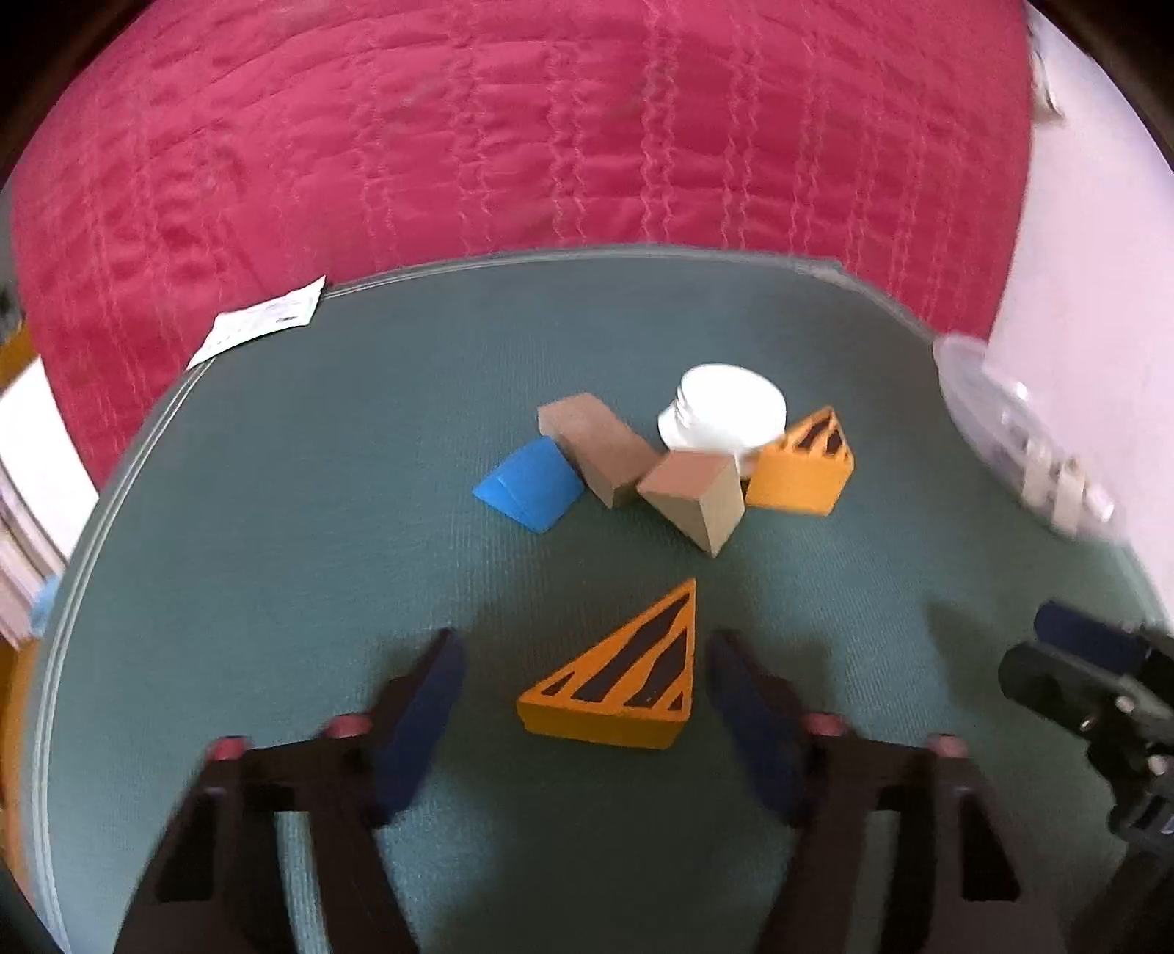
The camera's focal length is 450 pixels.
Operator: For the white paper slip to be kept by the crop, which half of the frame should be trimmed off, right or left?
Robot: Right.
Operator: Suppose I rotate this shot 90° clockwise to make it portrait. Will the wooden cube located at (695, 488) sit lower or higher in the frame than the white paper slip?
Robot: Lower.
Operator: With y pointing up, when moving the mouse from the white paper slip to the wooden cube located at (695, 488), is the vertical offset negative or positive?
Robot: Negative.
Operator: In a depth map from this camera where larger values mean farther, would the white paper slip have a larger value than the wooden cube located at (695, 488)?
Robot: Yes.
Operator: Suppose a radar at the camera lens pinged once. Would the echo off the white paper slip arrive after the echo off the wooden cube located at (695, 488)?
Robot: Yes.
